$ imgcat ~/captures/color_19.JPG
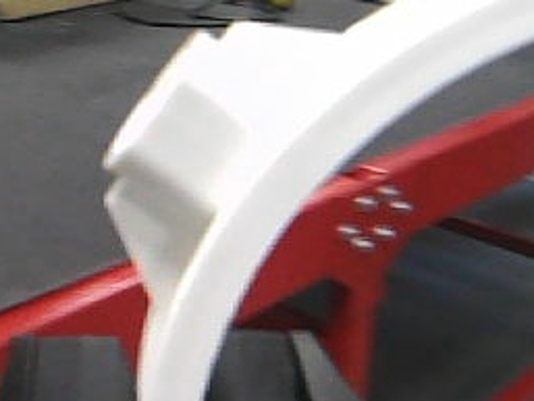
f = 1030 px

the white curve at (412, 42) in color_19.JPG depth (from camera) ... 9.6 centimeters
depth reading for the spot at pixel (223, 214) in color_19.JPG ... 9.7 centimeters
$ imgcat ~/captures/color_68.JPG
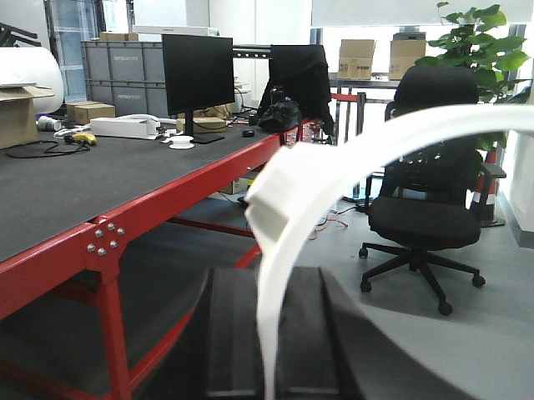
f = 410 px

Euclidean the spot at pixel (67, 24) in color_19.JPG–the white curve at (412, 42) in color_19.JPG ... 208.1 centimeters
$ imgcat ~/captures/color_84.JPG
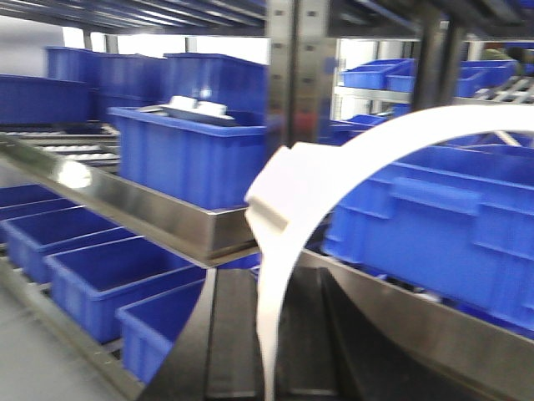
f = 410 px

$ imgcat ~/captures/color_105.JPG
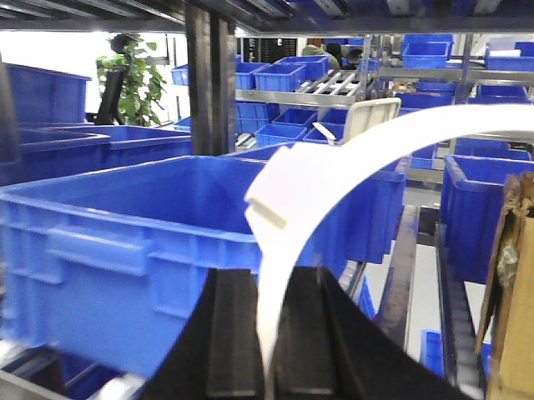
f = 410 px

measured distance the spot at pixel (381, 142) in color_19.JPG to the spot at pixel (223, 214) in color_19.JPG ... 105.2 centimeters
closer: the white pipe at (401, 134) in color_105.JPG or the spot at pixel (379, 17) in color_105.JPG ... the white pipe at (401, 134) in color_105.JPG
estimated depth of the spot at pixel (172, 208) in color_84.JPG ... 78.6 centimeters
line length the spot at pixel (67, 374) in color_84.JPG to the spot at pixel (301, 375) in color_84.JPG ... 188.7 centimeters
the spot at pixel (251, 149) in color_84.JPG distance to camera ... 77.6 centimeters
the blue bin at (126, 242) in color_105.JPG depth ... 34.6 centimeters
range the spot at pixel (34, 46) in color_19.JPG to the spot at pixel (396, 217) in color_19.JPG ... 104.1 centimeters
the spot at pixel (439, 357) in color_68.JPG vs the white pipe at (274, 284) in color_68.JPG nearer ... the white pipe at (274, 284) in color_68.JPG
